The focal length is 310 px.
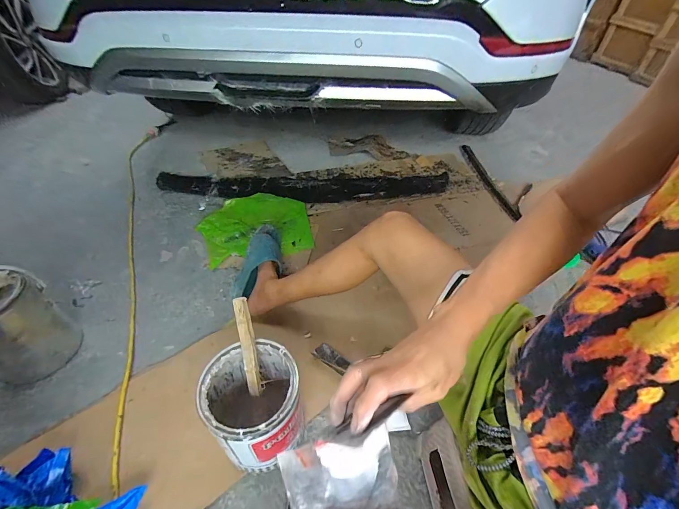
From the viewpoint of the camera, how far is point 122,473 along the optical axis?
0.59 metres

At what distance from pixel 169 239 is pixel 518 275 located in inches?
43.04

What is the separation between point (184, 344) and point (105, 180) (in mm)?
935

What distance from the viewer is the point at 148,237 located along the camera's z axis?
1093mm

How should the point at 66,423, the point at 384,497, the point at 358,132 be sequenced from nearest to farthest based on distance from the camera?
the point at 384,497
the point at 66,423
the point at 358,132

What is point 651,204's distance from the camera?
0.779 feet

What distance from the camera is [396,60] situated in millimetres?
792

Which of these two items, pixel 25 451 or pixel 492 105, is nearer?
pixel 25 451

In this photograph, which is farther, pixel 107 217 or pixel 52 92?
pixel 52 92

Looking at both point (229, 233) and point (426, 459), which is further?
point (229, 233)

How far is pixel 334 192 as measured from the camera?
4.283 feet

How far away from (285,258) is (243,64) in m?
0.55

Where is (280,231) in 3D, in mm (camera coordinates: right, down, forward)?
(-202, -79, 1071)

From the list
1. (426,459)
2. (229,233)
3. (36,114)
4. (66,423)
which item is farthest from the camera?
(36,114)

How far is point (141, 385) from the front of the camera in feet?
2.29

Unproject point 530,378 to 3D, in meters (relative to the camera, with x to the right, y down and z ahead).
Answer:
(0.198, 0.128, 0.324)

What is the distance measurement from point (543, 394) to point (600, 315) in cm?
10.5

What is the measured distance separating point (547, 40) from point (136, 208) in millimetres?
1475

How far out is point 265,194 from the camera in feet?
3.89

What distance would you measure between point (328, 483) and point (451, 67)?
36.64 inches

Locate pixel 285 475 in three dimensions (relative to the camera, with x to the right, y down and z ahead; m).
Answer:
(-0.049, 0.202, 0.286)

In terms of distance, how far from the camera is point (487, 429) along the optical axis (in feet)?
1.24

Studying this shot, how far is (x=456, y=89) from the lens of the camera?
853mm
